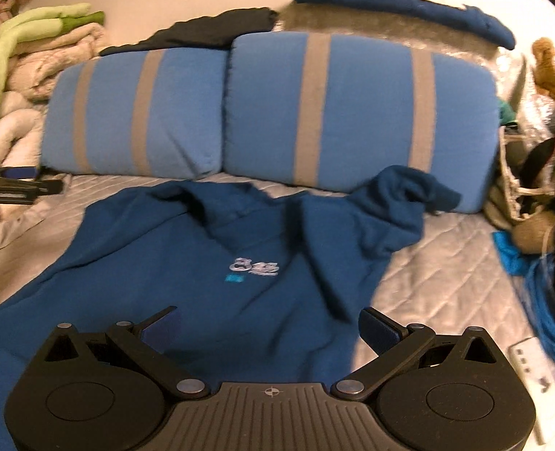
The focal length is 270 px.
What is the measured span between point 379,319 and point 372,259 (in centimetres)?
28.3

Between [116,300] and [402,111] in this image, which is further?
[402,111]

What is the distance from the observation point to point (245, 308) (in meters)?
0.305

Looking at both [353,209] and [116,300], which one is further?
[353,209]

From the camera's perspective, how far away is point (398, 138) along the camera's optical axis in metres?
0.456

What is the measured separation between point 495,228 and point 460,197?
5.35 inches

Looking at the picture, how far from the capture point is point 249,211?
459 millimetres

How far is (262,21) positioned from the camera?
0.484 m

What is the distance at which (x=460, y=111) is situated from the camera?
406 millimetres

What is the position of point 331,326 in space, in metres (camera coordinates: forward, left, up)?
(0.271, -0.057, -0.106)

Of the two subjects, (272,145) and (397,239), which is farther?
(272,145)

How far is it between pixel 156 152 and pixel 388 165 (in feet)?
1.617

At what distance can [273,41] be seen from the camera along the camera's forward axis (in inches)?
18.33

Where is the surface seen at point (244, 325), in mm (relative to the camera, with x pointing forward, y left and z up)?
(286, 37, -110)

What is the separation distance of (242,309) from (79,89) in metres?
0.702

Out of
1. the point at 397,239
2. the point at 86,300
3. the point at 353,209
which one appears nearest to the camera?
the point at 86,300

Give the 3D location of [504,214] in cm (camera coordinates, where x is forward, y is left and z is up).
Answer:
(41.6, -46.7, 3.4)

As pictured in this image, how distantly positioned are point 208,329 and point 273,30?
0.608 metres

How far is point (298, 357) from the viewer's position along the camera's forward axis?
0.241 meters

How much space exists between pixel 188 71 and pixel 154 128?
14.9cm

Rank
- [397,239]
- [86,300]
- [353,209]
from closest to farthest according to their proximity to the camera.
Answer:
[86,300] < [397,239] < [353,209]

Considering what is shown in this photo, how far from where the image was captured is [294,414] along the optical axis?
46 millimetres

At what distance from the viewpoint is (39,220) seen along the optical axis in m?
0.467
